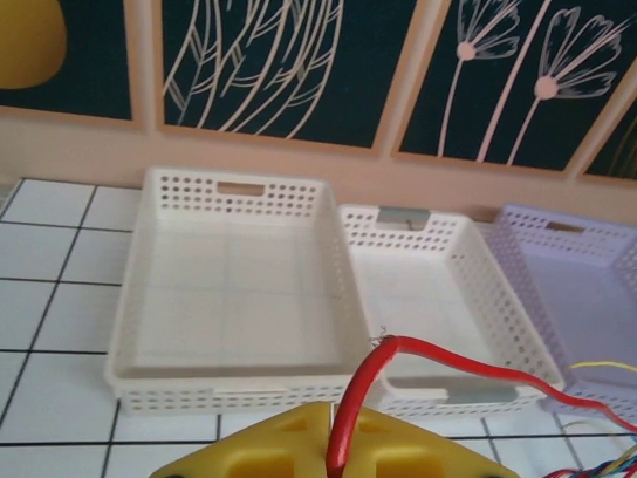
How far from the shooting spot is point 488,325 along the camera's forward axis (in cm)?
61.0

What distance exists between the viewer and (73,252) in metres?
0.594

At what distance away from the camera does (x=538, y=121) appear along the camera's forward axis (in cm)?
72.5

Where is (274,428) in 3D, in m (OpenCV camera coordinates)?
(-0.008, 0.033, 0.078)

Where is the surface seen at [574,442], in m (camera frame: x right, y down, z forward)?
(0.299, 0.237, 0.525)

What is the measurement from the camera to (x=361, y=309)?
19.92 inches

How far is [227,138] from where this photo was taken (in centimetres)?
68.1

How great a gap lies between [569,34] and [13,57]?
724 millimetres

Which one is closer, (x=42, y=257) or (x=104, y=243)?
(x=42, y=257)

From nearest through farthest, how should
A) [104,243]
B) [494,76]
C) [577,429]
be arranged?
[577,429] < [104,243] < [494,76]

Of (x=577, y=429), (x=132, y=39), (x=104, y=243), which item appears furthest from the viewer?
(x=104, y=243)

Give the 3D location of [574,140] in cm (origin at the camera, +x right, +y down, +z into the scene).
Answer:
(42.0, -16.2, 75.7)

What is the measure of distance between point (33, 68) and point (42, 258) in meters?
0.238

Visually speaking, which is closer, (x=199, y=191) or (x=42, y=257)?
(x=42, y=257)

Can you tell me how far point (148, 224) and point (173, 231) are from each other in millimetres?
56

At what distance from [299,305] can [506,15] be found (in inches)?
18.33

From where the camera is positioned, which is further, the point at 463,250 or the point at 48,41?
the point at 463,250

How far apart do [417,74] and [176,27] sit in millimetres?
322

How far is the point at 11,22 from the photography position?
0.550 m

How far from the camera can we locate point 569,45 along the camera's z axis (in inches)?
25.54

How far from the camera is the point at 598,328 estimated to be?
67.4cm

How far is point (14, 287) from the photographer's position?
536mm

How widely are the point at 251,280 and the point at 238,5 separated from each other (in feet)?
1.113
